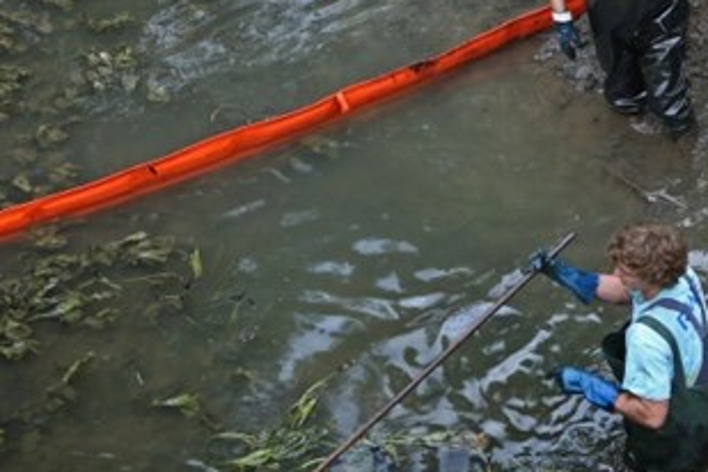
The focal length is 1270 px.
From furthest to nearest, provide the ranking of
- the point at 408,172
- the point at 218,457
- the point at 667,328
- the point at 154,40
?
the point at 154,40 → the point at 408,172 → the point at 218,457 → the point at 667,328

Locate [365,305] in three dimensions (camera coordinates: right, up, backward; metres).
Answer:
(0.06, -0.36, -6.68)

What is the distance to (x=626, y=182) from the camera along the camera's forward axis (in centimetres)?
703

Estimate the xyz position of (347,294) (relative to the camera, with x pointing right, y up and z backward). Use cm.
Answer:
(-3, -31, -676)

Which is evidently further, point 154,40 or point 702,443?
point 154,40

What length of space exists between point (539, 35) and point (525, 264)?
200 cm

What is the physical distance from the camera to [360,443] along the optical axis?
5.94 meters

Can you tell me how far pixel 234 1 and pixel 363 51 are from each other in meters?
1.18

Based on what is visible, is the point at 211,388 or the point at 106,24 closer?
the point at 211,388

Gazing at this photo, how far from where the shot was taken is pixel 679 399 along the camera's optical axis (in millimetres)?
4903

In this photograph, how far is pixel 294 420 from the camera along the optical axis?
609cm

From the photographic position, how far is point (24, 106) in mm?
8341

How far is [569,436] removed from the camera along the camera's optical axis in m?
5.80

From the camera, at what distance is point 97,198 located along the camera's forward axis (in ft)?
24.3

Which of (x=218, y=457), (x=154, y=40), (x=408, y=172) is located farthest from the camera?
(x=154, y=40)

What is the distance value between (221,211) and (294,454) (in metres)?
1.88

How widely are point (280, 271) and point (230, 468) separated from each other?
52.7 inches

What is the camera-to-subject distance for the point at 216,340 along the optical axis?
6642 millimetres

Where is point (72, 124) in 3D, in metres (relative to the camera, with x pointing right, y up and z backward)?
(-1.77, 0.70, -8.15)

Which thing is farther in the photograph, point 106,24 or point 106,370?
point 106,24

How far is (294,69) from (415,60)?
79 centimetres

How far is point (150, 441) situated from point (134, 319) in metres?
0.84

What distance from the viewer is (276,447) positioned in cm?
596
